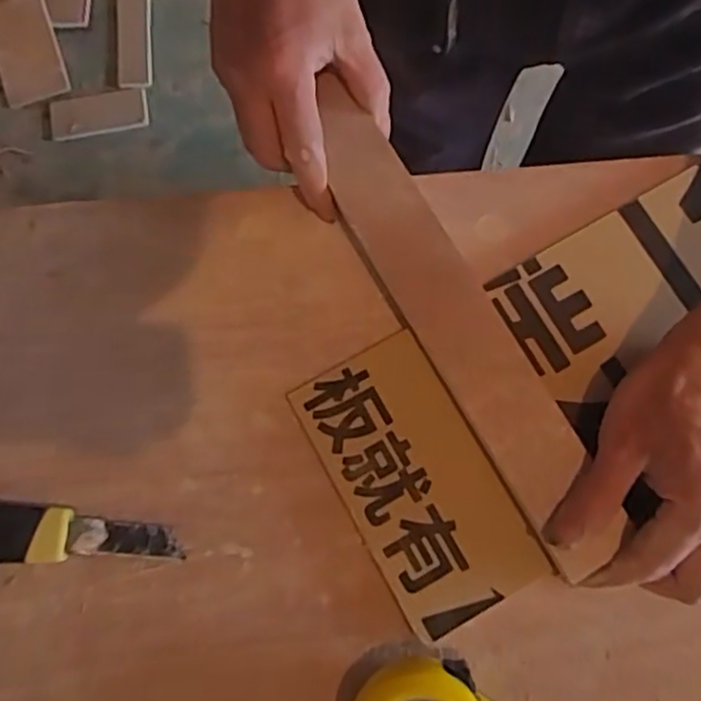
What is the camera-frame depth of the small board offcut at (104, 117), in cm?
129.3
